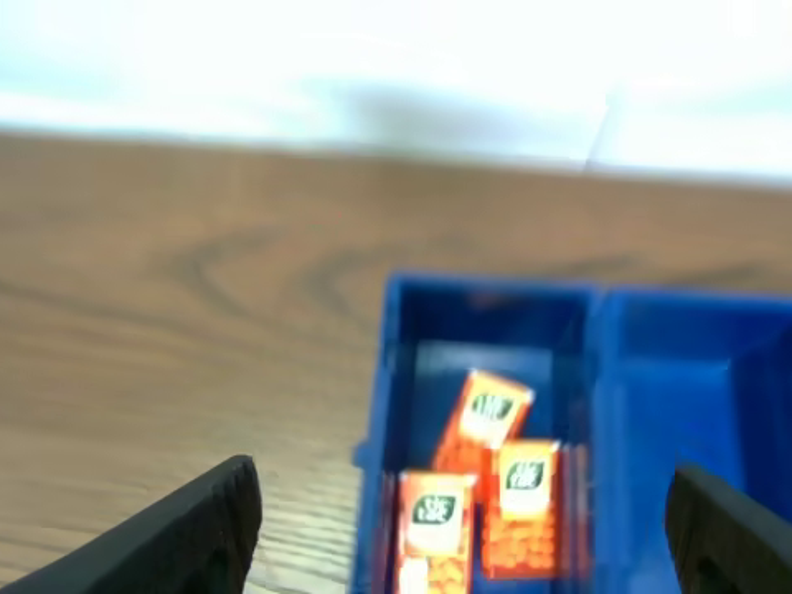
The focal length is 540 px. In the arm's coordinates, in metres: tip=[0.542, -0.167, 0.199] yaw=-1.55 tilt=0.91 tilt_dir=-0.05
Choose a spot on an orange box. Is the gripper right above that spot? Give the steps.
Orange box: at (436, 512)
Spot straight below the gripper: (439, 526)
Error right in the image ≈ -0.002 m
Error up in the image ≈ 0.006 m
Image right, in the arm's axes = (cos(yaw), sin(yaw)) = (cos(-1.55), sin(-1.55)) = (0.021, -1.000)
Image up, in the arm's axes = (-sin(yaw), cos(yaw)) = (1.000, 0.021)
Move = error right · image right + error up · image up = -0.002 · (0.021, -1.000) + 0.006 · (1.000, 0.021) = (0.006, 0.002) m
Goal = tip + move = (0.542, -0.167) + (0.006, 0.002) = (0.548, -0.165) m
Length of the move = √(0.006² + 0.002²) = 0.006 m
Lined up (within 0.02 m)? 0.006 < 0.02, so yes
